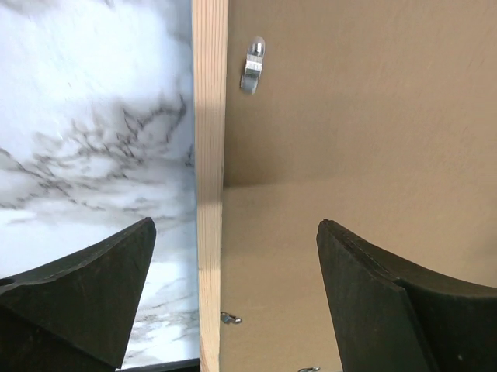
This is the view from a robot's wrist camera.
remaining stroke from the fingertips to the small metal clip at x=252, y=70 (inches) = 2.2
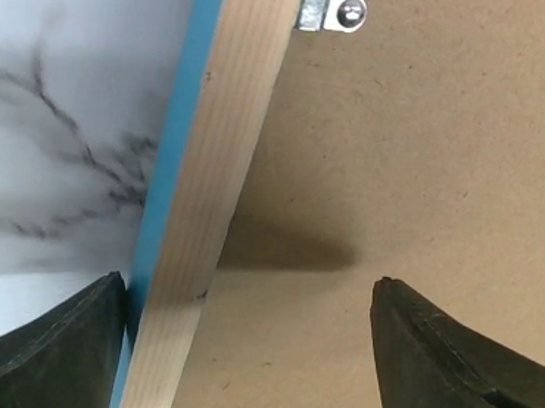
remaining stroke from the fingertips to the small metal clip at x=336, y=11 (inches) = 1.4
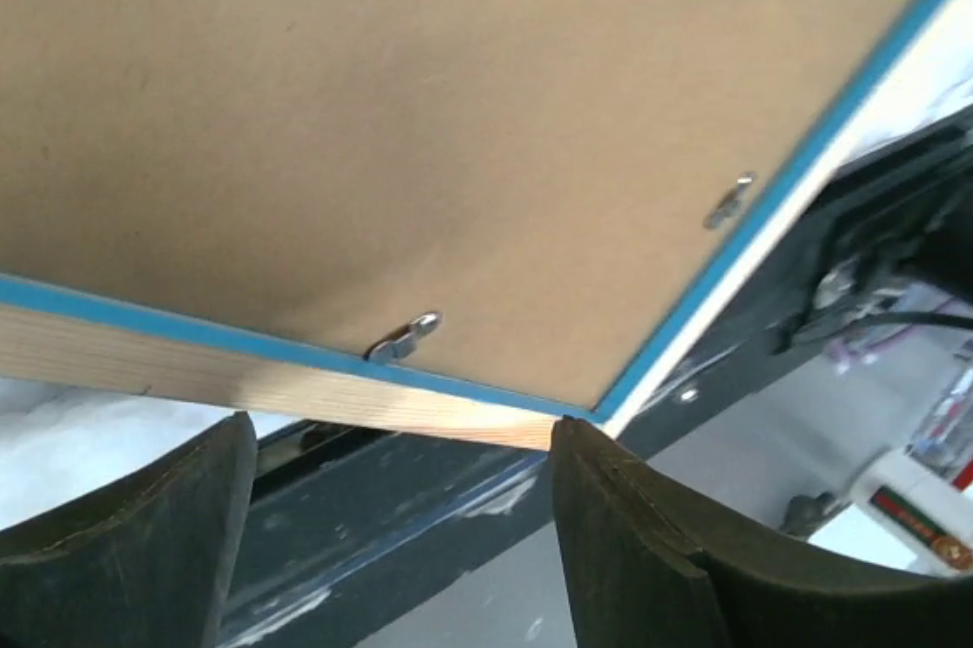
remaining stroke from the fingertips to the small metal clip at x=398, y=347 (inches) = 1.5
